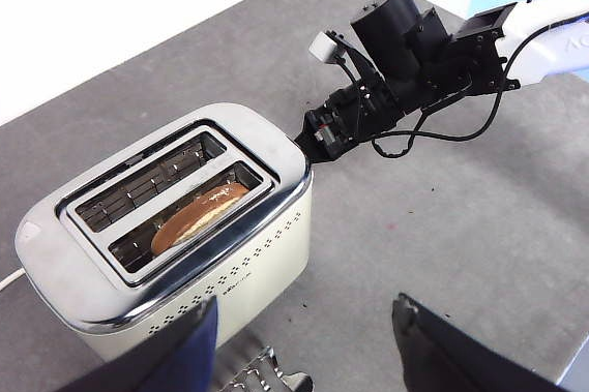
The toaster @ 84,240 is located 0.313m from the end effector's fingertips.
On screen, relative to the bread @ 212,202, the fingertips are lower.
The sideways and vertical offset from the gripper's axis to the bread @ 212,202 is 0.083m left and 0.063m down.
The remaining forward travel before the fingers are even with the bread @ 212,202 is 0.278m.
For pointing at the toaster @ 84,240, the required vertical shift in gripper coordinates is down.
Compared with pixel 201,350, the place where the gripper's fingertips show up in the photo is higher.
